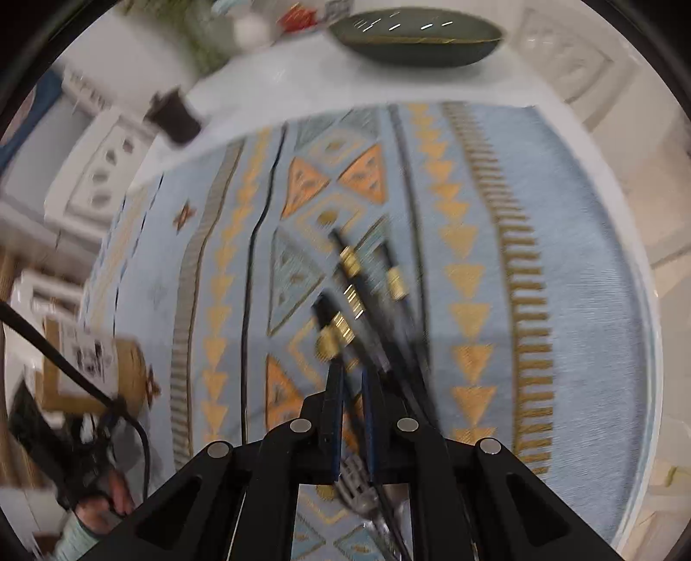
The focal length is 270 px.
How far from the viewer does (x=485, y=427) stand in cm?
13.9

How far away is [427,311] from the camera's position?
168 mm

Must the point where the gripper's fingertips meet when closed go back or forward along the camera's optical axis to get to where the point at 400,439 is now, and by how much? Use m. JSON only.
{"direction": "back", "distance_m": 0.060}

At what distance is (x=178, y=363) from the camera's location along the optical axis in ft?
0.683

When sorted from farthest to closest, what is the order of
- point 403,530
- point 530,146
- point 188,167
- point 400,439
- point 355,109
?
point 188,167
point 355,109
point 530,146
point 403,530
point 400,439

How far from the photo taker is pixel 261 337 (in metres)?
0.194

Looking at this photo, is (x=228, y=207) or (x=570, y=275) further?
(x=228, y=207)

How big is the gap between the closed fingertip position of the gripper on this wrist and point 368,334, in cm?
4.8

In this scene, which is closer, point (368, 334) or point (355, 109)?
point (368, 334)

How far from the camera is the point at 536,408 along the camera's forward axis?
13.2cm

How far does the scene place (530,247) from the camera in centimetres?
15.9

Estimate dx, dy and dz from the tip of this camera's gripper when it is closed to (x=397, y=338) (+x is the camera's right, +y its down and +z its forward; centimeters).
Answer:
(3.2, -1.5, 3.9)

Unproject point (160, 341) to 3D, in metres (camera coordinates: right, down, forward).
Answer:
(-0.191, 0.037, 0.221)

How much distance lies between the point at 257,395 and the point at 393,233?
15.6cm

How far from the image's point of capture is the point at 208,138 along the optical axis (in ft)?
1.049

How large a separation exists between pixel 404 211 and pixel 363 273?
5.9 cm

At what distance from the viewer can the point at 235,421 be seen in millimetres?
182

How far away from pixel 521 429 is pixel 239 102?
0.573m

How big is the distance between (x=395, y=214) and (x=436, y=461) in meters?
0.175

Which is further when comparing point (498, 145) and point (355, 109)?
point (355, 109)

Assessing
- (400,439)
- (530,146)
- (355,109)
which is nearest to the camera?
(400,439)

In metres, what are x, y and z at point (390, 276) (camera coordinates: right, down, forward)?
(0.029, -0.019, 0.179)

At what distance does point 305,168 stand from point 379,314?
167 millimetres

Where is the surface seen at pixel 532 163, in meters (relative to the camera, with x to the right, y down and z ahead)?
(0.176, -0.134, 0.180)

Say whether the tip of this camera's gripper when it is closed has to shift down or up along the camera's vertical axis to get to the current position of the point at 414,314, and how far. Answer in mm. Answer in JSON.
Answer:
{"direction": "up", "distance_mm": 30}

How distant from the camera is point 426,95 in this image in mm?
239

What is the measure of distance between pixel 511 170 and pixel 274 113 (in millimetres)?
310
